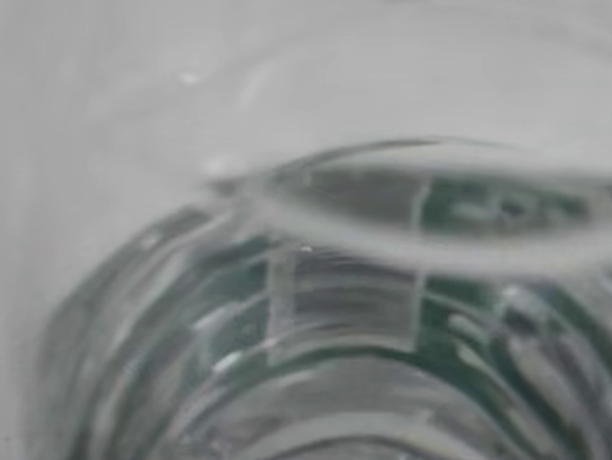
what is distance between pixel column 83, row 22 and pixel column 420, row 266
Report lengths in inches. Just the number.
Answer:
8
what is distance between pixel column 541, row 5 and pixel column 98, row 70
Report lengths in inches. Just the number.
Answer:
8
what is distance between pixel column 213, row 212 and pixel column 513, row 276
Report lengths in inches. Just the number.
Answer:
4
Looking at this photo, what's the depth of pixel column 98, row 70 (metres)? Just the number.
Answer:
0.32
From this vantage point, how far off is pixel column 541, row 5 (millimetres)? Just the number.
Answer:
394
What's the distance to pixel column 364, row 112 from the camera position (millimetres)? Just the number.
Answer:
313
